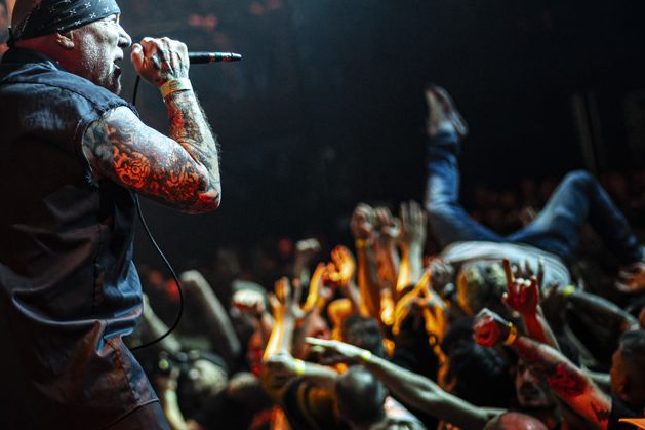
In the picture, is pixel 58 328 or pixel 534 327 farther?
pixel 534 327

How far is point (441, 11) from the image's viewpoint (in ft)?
32.2

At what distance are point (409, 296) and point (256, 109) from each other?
5.57 meters

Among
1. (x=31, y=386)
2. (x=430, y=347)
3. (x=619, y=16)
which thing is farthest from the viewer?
(x=619, y=16)

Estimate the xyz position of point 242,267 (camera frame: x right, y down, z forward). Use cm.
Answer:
(-71, 47, 842)

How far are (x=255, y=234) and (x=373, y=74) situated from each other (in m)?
2.18

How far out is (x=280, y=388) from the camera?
400 centimetres

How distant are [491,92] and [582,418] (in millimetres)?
7417

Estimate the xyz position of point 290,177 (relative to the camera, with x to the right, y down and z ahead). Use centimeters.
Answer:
(-33, -39, 974)

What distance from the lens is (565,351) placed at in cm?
345

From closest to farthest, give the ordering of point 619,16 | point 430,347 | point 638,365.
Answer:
point 638,365, point 430,347, point 619,16

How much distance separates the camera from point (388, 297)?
16.7 feet

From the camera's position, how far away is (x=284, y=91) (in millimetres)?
9921

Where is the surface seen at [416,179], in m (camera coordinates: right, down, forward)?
(1.00, -0.38, 10.17)

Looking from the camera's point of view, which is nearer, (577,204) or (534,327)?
(534,327)

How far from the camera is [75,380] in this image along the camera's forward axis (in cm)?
164

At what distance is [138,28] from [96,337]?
726cm

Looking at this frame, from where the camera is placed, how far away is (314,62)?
32.8 feet

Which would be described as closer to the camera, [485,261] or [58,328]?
[58,328]

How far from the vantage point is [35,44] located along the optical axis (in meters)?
1.79

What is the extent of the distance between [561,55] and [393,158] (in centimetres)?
197

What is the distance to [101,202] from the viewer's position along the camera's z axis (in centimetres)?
171

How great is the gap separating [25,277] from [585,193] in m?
4.86
